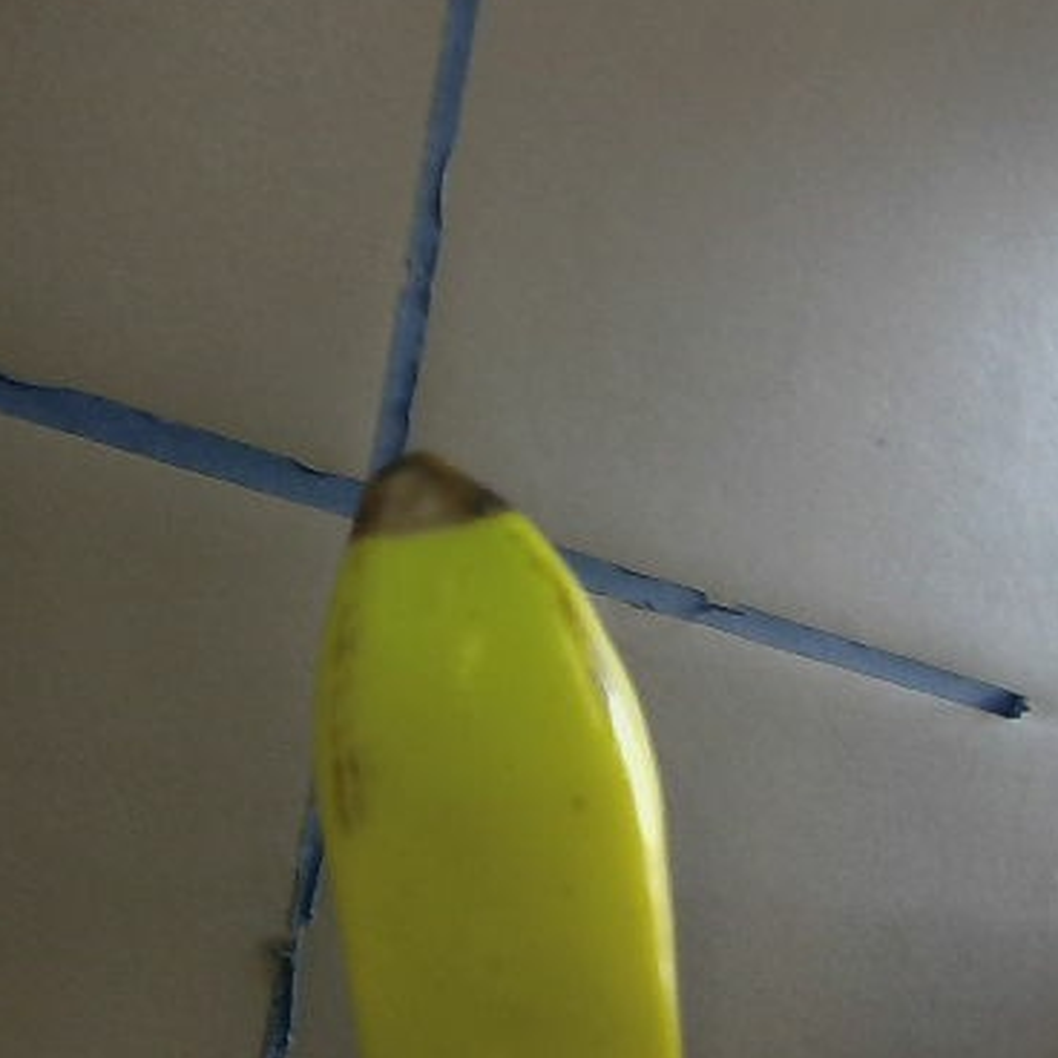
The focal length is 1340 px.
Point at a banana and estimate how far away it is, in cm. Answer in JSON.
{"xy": [481, 754], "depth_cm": 12.1}
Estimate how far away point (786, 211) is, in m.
0.441
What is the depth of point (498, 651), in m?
0.124
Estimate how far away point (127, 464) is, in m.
0.301
